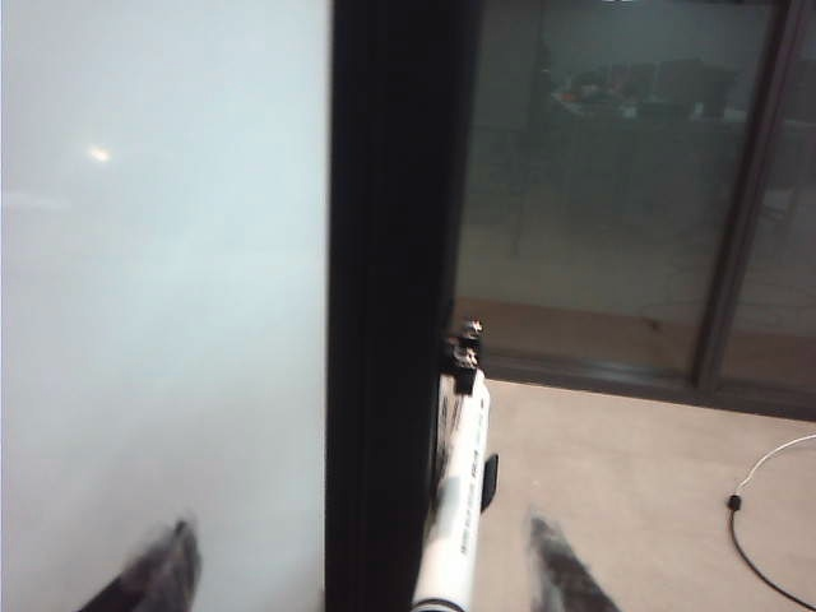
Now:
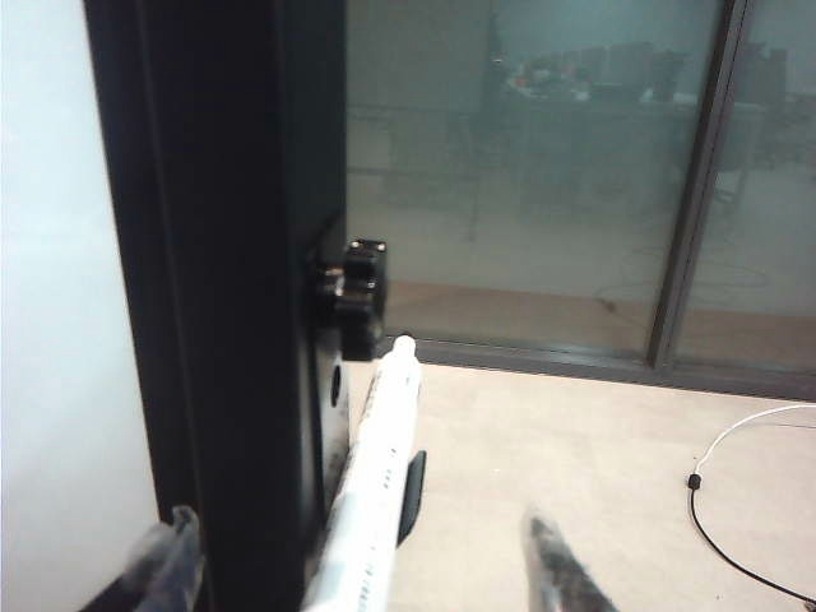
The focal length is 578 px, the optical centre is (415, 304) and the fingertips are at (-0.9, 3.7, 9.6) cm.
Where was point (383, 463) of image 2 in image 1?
[470, 459]
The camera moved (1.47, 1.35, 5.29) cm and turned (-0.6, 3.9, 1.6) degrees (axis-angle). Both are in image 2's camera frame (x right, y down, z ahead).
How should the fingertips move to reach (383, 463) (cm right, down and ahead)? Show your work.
Same point in image 1: (470, 459)
Lens distortion: small
With the camera's turn undone = (470, 459) rotated by (0.6, -3.9, -1.6) degrees = (435, 451)
Shift in x = 435 - 383 = 52 px
Pixels from centre = 435 - 415 = 20 px
Depth = (focal length * move right - pixels from centre * move ahead) / shift = (578 * 1.47 - 20 * 5.29) / 52 = (849.66 - 105.8) / 52 = 743.86 / 52 = 14.3 cm
Right of the camera = (x - centre x) * depth / focal length = (383 - 415) * 14.3 / 578 = -0.8 cm
Down from the camera = (y - centre y) * depth / focal length = (463 - 304) * 14.3 / 578 = 3.9 cm
Offset = (right, down, depth) - fingertips = (-0.8, 3.9, 14.3) - (-0.9, 3.7, 9.6) = (0.1, 0.2, 4.7) cm
If I closed now, would that point be between the fingertips? no
